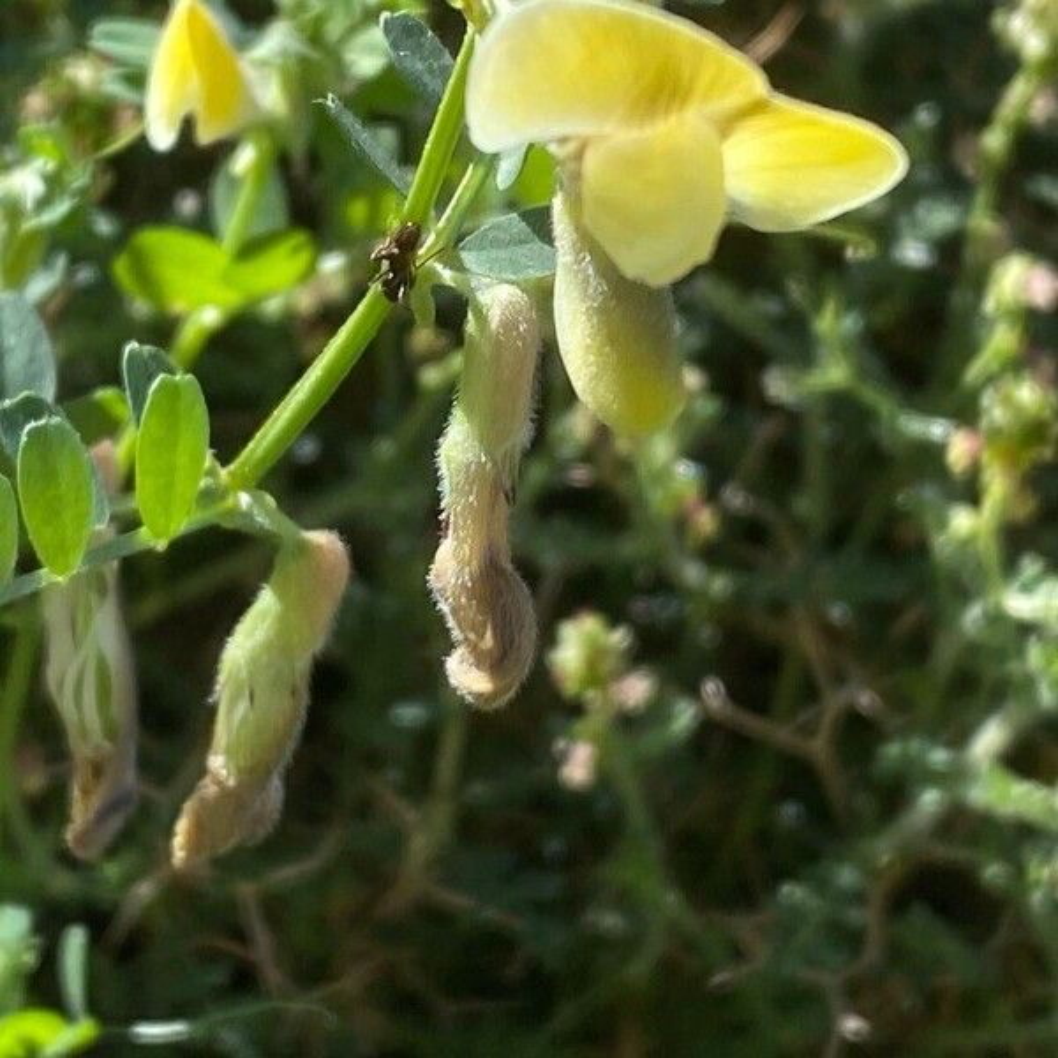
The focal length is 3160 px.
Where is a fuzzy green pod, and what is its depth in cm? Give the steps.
Location: (485, 503)
Edge pixels: (478, 704), (496, 288)
Size in pixels = sqrt((496 - 478)^2 + (704 - 288)^2) = 416 px
Actual size: about 2.4 cm
Depth = focal length * actual size / size in pixels = 3160 * 2.4 / 416 = 18.2 cm
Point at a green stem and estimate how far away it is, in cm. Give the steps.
Location: (367, 307)
Edge pixels: (251, 487), (473, 32)
Size in pixels = sqrt((473 - 251)^2 + (487 - 32)^2) = 506 px
Actual size: about 2.8 cm
Depth = focal length * actual size / size in pixels = 3160 * 2.8 / 506 = 17.5 cm
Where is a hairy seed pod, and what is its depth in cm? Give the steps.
Location: (94, 693)
Edge pixels: (94, 450), (97, 856)
Size in pixels = sqrt((97 - 94)^2 + (856 - 450)^2) = 406 px
Actual size: about 2.7 cm
Depth = focal length * actual size / size in pixels = 3160 * 2.7 / 406 = 21.0 cm
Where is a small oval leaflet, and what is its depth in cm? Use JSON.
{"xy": [171, 454], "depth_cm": 18.2}
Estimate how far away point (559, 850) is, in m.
0.277
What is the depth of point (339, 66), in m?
0.226
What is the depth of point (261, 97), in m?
0.226
